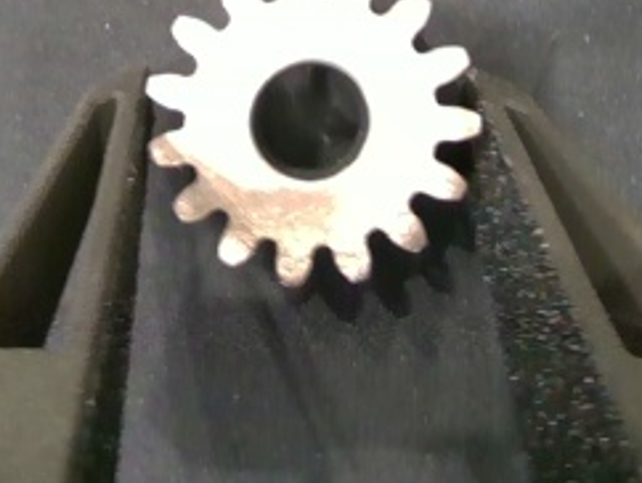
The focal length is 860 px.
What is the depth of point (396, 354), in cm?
13.4
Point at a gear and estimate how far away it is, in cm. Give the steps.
Pixel: (298, 200)
Opposite edges: (223, 211), (429, 5)
Size in the image = sqrt((429 - 223)^2 + (211 - 5)^2) = 291 px
True size: about 3.7 cm
Distance = focal length * true size / size in the image = 860 * 3.7 / 291 = 10.9 cm
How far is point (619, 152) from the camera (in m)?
0.130
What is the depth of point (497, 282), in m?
0.109
